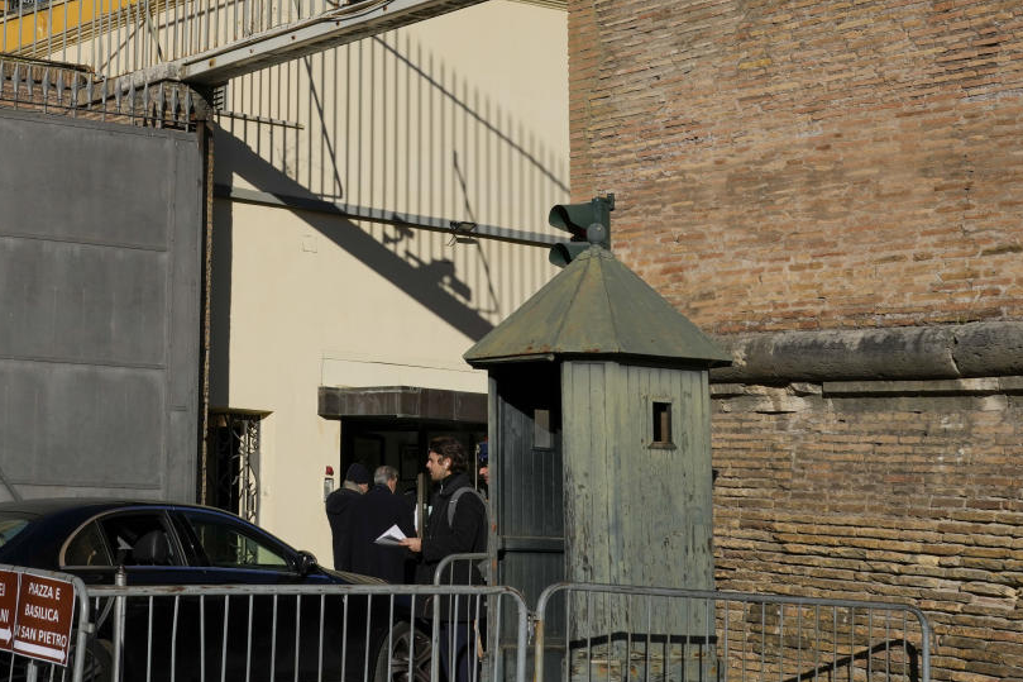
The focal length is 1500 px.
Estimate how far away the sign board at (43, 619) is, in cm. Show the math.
Endpoints: (49, 577), (39, 660)
Real span ≈ 34.1 cm
Span in the image = sqrt((49 - 39)^2 + (660 - 577)^2) = 84 px
Distance = focal length * real span / span in the image = 1500 * 34.1 / 84 = 608.9 cm
